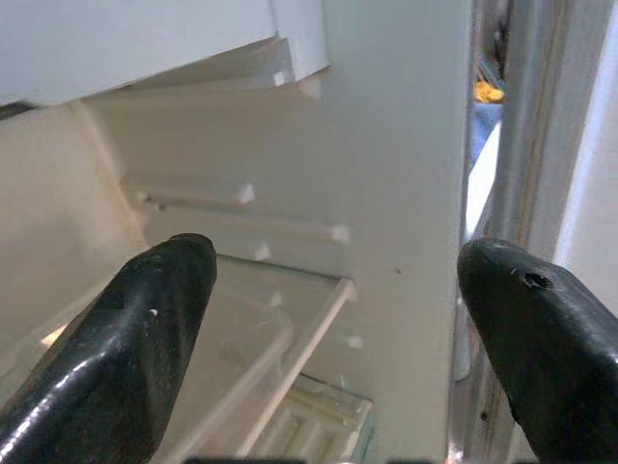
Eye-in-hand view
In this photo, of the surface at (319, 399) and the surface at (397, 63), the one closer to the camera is the surface at (397, 63).
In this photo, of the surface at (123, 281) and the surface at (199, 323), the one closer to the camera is the surface at (123, 281).
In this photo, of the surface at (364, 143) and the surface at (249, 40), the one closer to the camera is the surface at (249, 40).
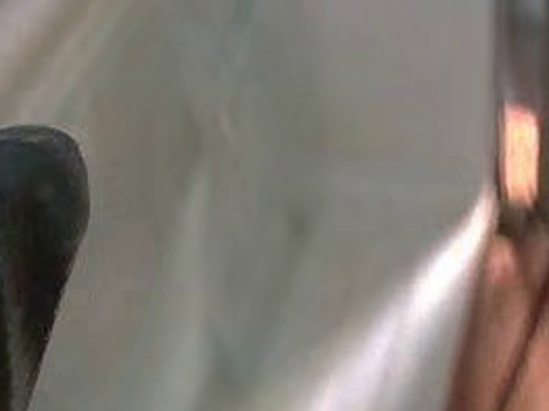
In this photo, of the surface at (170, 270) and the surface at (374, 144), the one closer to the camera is the surface at (170, 270).
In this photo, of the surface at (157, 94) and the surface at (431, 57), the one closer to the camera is the surface at (157, 94).
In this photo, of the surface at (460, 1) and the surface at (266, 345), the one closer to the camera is the surface at (460, 1).
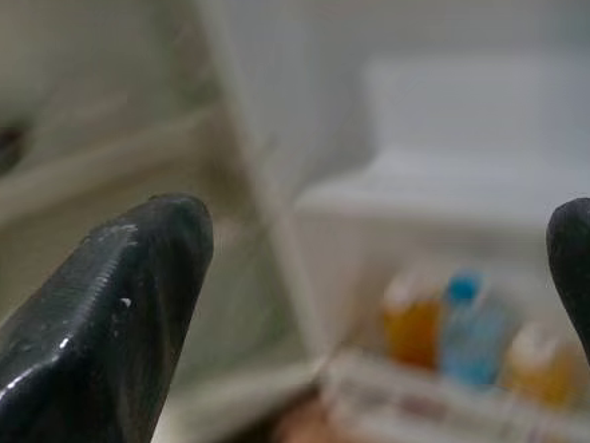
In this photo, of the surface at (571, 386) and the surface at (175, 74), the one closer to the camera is the surface at (571, 386).
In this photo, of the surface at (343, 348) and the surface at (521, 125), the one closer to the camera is the surface at (521, 125).
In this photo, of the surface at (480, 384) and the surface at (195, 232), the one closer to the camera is the surface at (195, 232).
